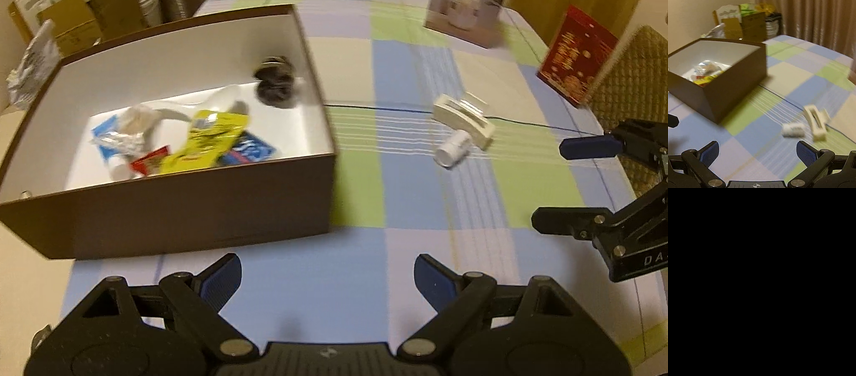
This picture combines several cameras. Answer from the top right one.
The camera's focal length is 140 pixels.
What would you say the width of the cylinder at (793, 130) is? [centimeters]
4.9
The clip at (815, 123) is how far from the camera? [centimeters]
28.7
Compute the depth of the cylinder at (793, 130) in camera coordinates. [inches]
11.2
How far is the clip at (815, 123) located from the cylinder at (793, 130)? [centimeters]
5.2
